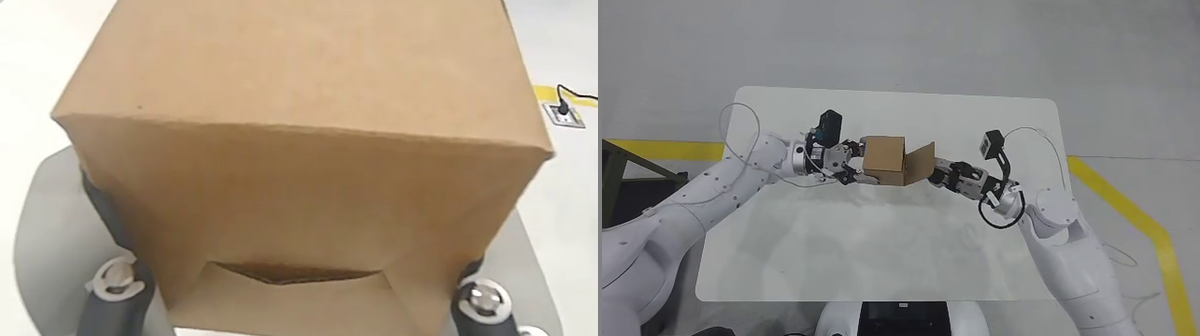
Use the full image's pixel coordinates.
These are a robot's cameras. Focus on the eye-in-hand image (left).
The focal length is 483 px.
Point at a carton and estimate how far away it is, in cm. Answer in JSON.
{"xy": [302, 81], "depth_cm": 8.2}
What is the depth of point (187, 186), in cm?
8.6
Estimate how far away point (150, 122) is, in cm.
7.6
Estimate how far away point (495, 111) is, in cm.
7.9
